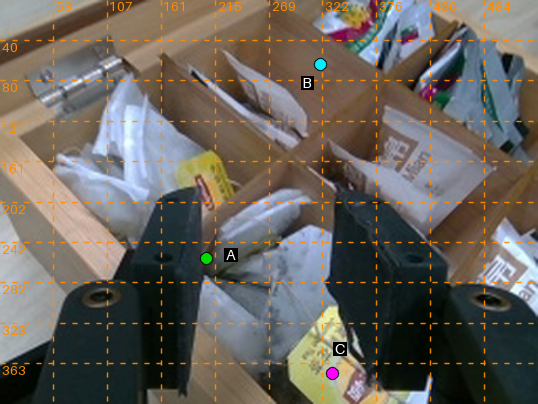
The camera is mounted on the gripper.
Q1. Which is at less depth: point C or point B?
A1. point C

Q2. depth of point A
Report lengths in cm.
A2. 15.7

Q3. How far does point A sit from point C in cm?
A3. 5.7

